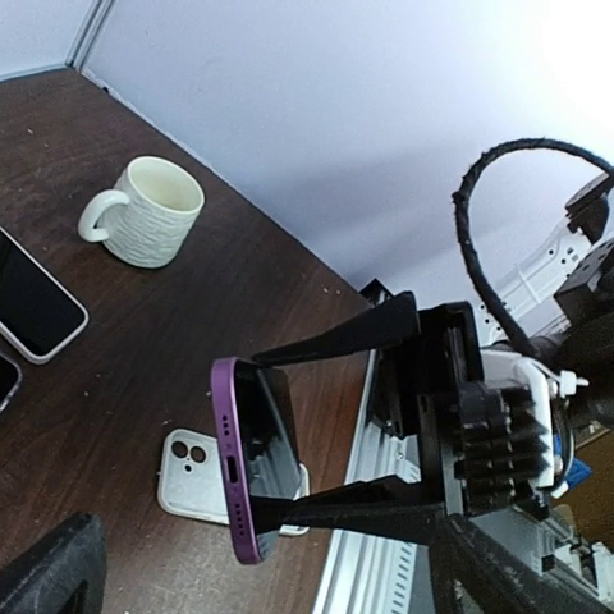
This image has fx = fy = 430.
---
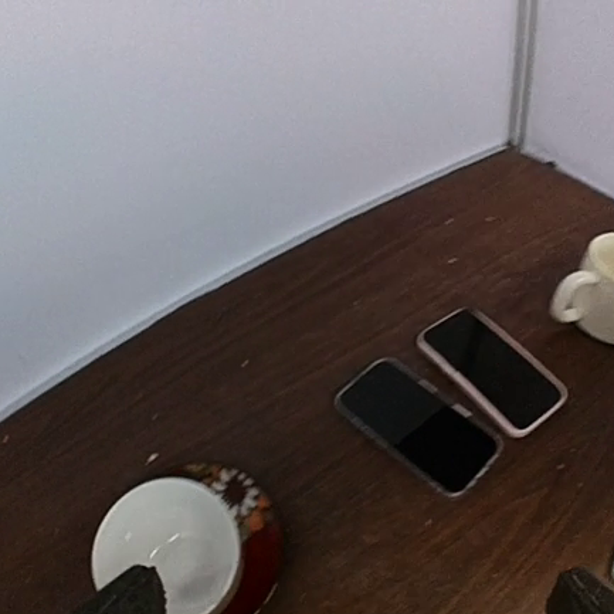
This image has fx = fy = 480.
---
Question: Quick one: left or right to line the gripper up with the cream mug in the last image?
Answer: Right.

